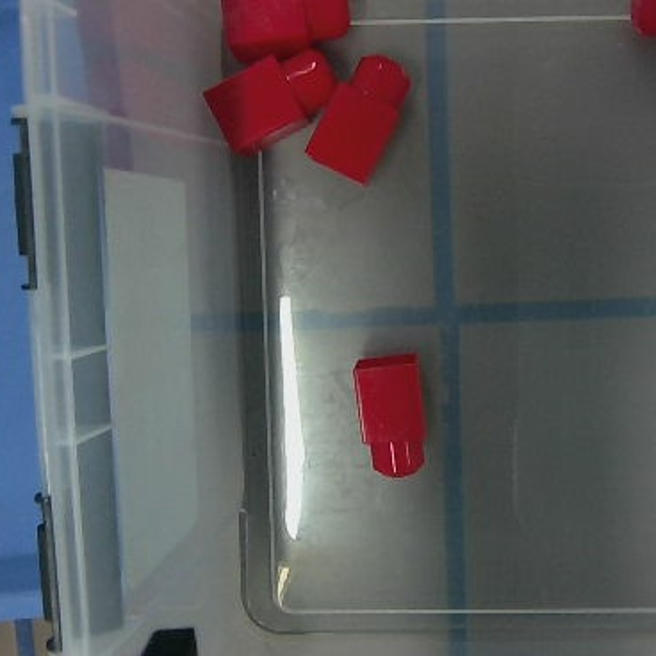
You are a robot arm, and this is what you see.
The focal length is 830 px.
Please tell me the depth of the red block at (389, 396) as seen from the camera. Use cm. Number only.
Answer: 39.4
Quick check: width of the red block at (389, 396) in cm? Number only.
Answer: 3.0
Figure out the length of the red block at (389, 396). Use cm. Number only.
Answer: 5.9
